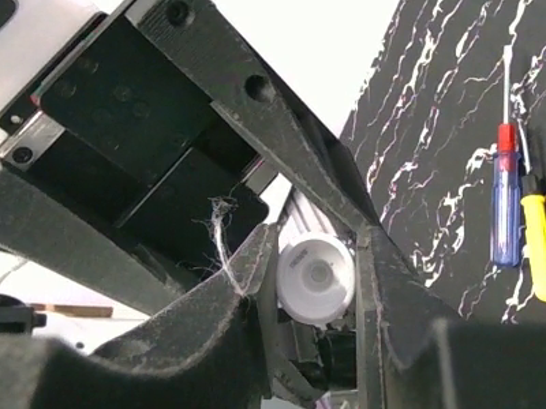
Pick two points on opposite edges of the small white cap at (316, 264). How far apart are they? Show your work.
True span ≈ 2.1 cm
Endpoints: (316, 232), (316, 325)
Apparent span = 325 − 232 = 93 px
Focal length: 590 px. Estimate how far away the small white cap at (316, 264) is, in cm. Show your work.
Distance = focal length × true span / apparent span = 590 × 2.1 / 93 = 13.3 cm
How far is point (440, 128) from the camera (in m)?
0.610
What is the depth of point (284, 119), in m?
0.189
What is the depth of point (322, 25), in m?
0.750
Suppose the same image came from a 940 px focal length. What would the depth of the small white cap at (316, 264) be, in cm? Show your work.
Distance = focal length × true span / apparent span = 940 × 2.1 / 93 = 21.2 cm
